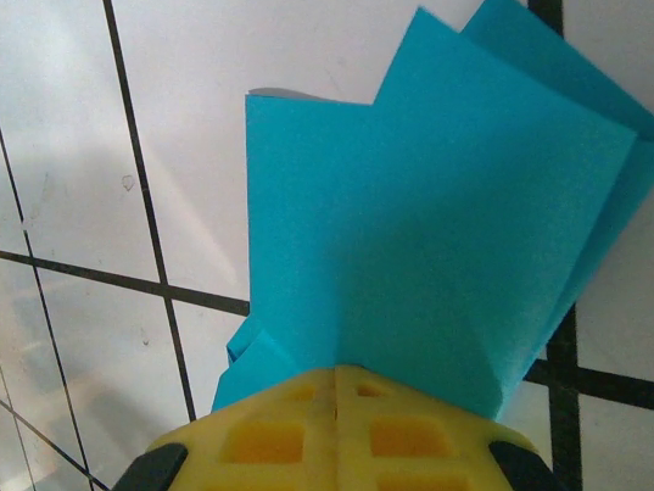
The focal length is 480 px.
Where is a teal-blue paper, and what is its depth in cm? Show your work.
Position in the image: (431, 223)
Endpoints: (433, 394), (473, 17)
Span in pixels = sqrt((473 - 433)^2 + (394 - 17)^2) = 379 px
Actual span ≈ 5.6 cm
Distance = focal length * actual span / span in pixels = 480 * 5.6 / 379 = 7.1 cm
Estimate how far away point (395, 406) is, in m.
0.073
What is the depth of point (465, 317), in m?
0.069
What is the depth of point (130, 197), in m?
0.131
